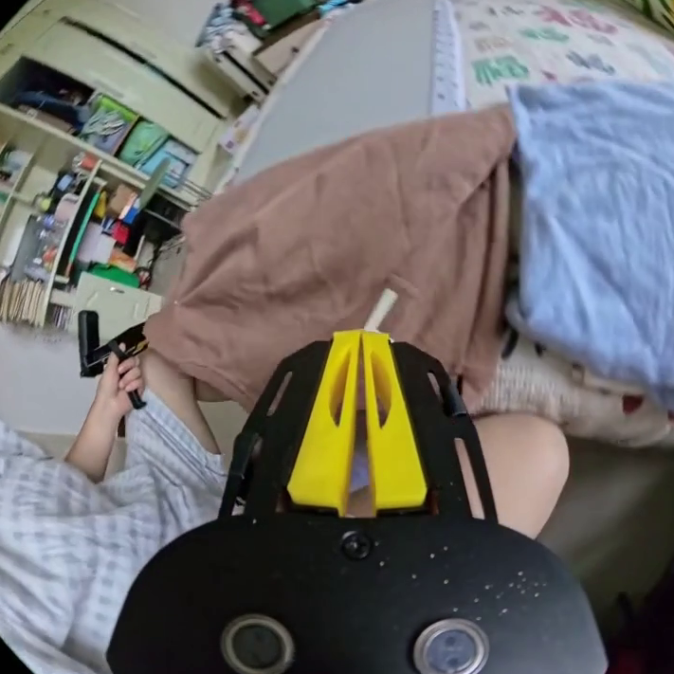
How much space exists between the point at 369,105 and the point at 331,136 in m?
0.081

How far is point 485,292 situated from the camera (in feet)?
0.629

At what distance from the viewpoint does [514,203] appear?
0.197 meters

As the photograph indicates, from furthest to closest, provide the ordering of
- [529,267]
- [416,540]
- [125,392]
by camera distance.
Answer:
[125,392] → [529,267] → [416,540]

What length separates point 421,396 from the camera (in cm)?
8.2

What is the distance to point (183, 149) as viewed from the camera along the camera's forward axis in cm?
165.1

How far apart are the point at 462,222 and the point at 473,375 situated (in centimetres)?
13.8

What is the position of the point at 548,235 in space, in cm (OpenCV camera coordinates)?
(15.6, -7.7, 15.2)

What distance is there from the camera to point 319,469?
6.5cm

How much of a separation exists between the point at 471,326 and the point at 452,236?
0.279 feet

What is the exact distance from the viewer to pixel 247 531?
0.154ft

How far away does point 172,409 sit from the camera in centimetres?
44.5

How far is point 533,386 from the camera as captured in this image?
18.0cm

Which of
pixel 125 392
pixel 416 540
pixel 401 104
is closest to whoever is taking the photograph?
pixel 416 540

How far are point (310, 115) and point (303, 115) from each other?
27 millimetres

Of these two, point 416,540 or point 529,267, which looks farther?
point 529,267

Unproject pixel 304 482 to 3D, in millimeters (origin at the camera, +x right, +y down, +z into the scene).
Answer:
(-9, 37, 63)

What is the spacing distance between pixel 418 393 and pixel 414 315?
145 millimetres

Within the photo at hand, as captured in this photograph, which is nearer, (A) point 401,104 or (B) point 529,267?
(B) point 529,267

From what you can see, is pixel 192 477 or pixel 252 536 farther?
pixel 192 477

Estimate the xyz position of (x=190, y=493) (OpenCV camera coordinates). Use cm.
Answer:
(-23.2, 23.7, 33.8)

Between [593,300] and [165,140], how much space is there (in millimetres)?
2517

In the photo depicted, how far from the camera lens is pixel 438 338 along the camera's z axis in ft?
0.685
